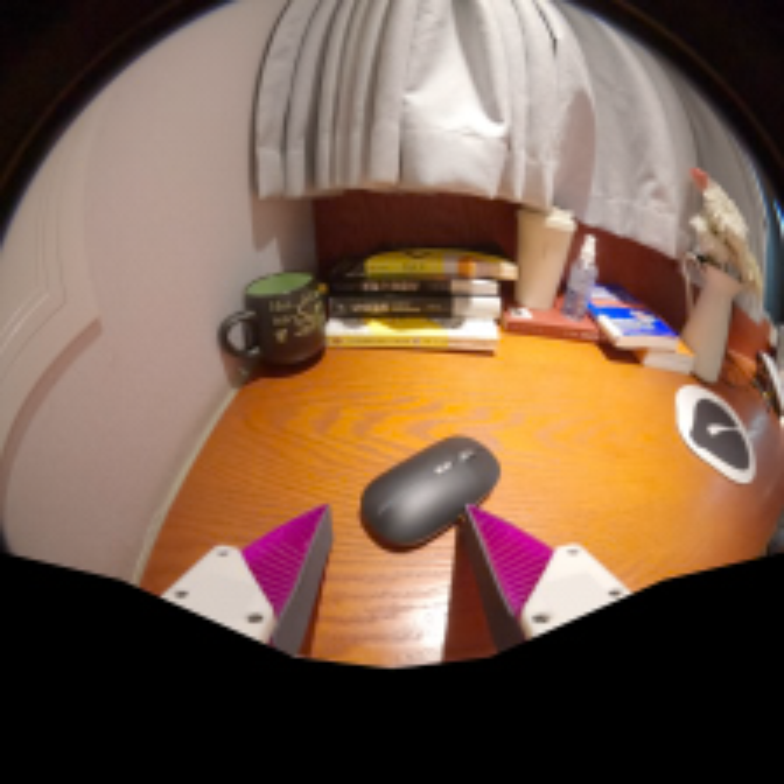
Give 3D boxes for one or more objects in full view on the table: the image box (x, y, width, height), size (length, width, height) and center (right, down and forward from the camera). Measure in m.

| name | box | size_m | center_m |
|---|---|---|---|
| black computer mouse | [360, 438, 140, 112] | [0.102, 0.051, 0.029] | [0.028, 0.070, 0.202] |

